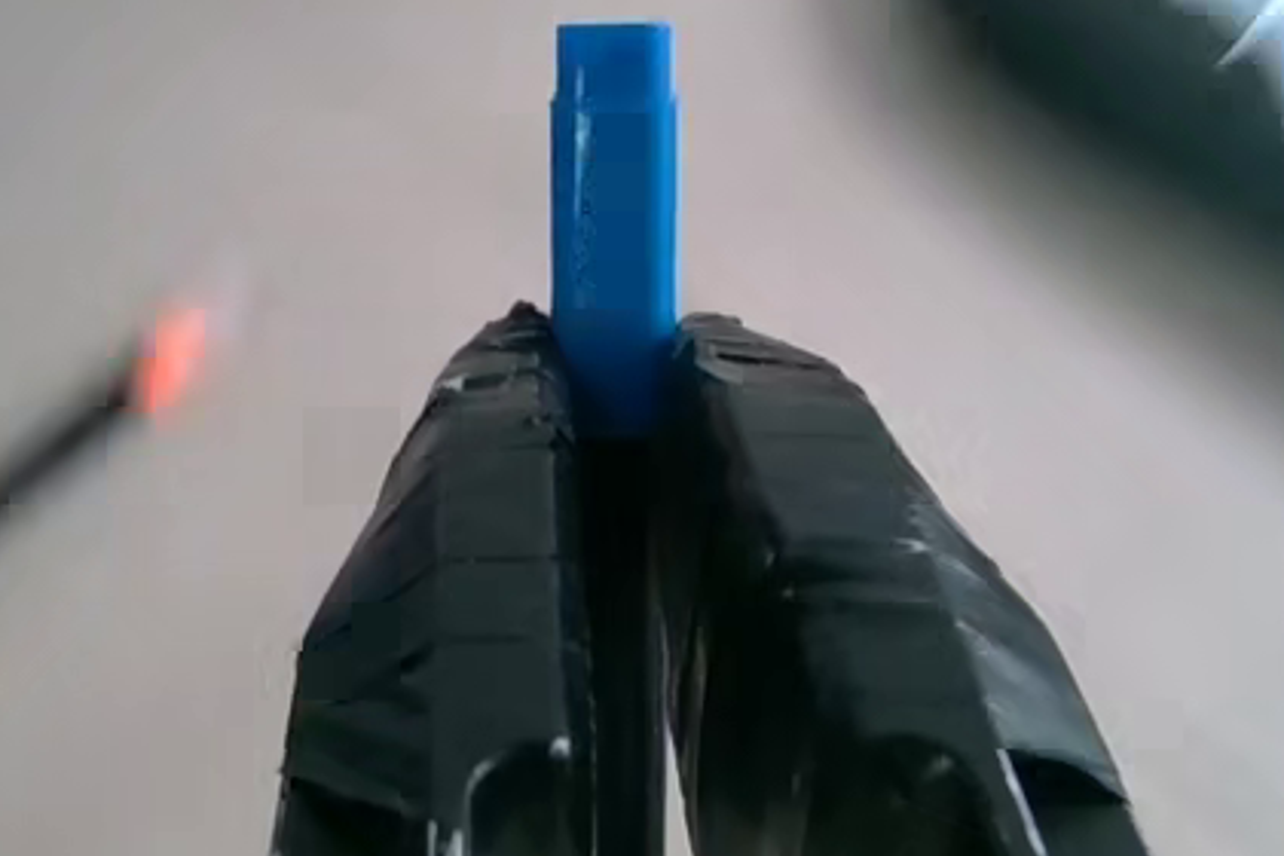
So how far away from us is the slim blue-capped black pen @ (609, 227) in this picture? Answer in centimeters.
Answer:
Approximately 9 cm.
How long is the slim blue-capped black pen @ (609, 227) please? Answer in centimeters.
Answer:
Approximately 3 cm.
